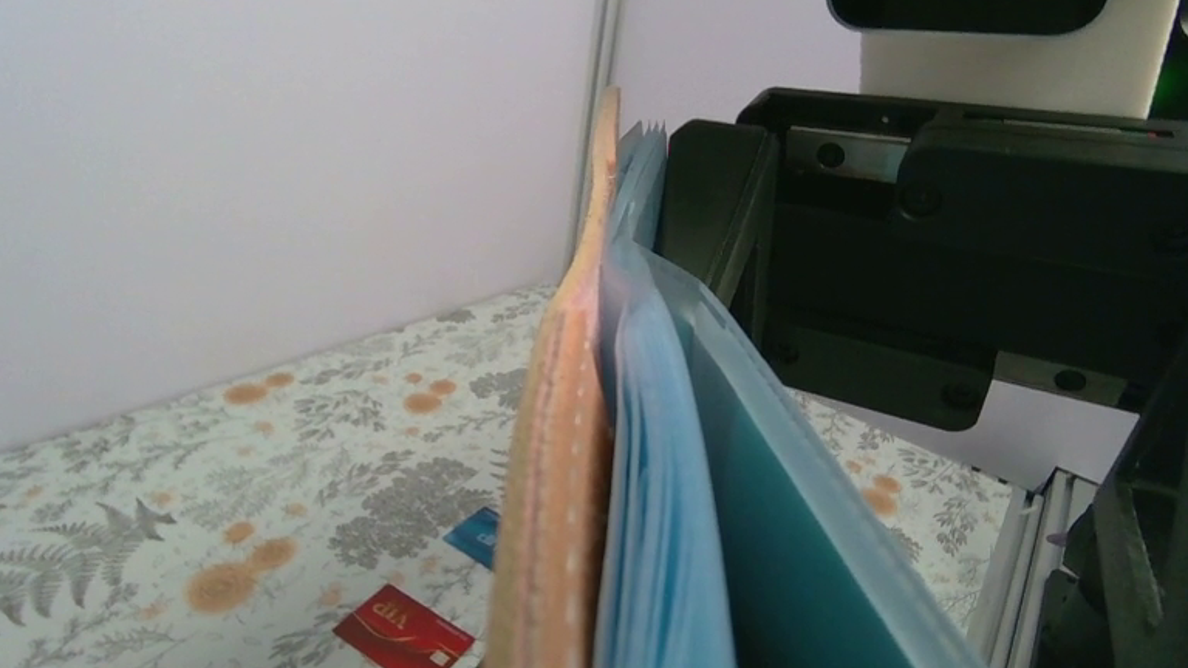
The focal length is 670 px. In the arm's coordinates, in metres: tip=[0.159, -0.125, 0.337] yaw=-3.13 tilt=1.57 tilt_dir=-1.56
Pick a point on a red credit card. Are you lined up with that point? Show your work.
Red credit card: at (404, 639)
Spot straight below the gripper: (618, 569)
Error right in the image ≈ -0.105 m
Error up in the image ≈ 0.253 m (measured parallel to the ground, though from here the point appears below the landing spot)
Image right, in the arm's axes = (cos(yaw), sin(yaw)) = (cos(-3.13), sin(-3.13)) = (-1.000, -0.012)
Image up, in the arm's axes = (-sin(yaw), cos(yaw)) = (0.012, -1.000)
Move = error right × image right + error up × image up = -0.105 × (-1.000, -0.012) + 0.253 × (0.012, -1.000) = (0.108, -0.252) m
Goal = tip + move = (0.159, -0.125) + (0.108, -0.252) = (0.267, -0.377) m
Length of the move = √(0.108² + (-0.252)²) = 0.274 m
Lined up (within 0.02 m)? 0.274 ≥ 0.02, so no
